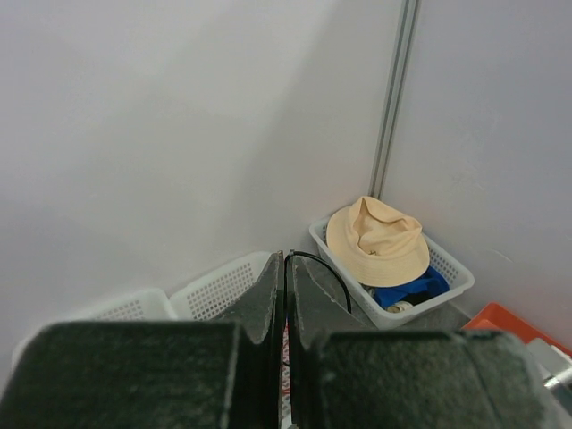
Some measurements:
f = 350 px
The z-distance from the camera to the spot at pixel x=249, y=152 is 71 cm.
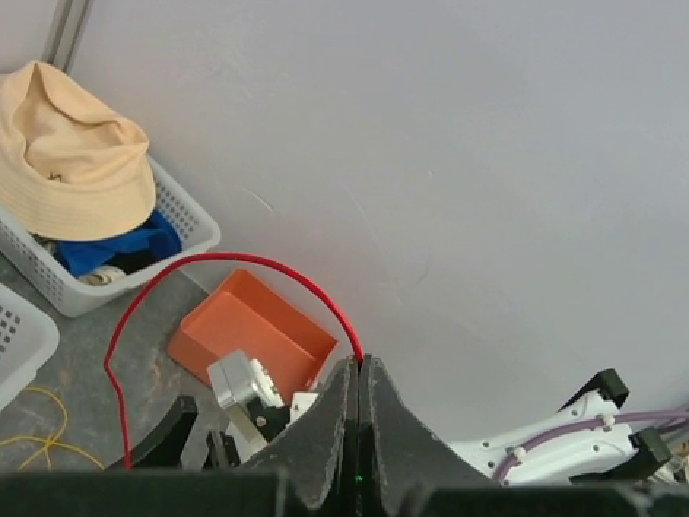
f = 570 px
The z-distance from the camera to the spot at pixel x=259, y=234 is 89 cm.
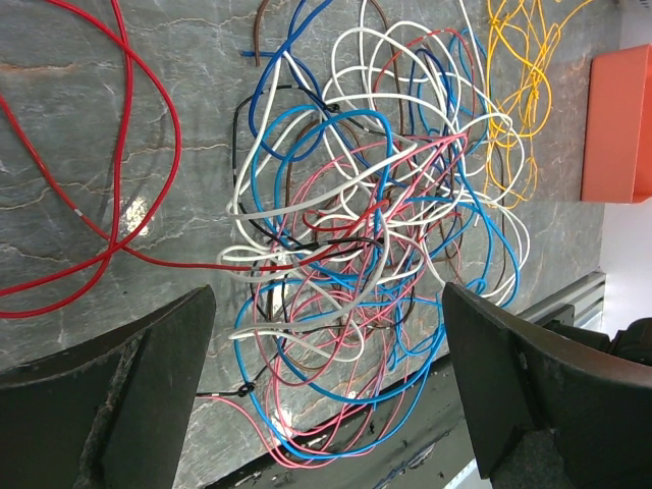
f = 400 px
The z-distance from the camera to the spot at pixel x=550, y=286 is 51 cm.
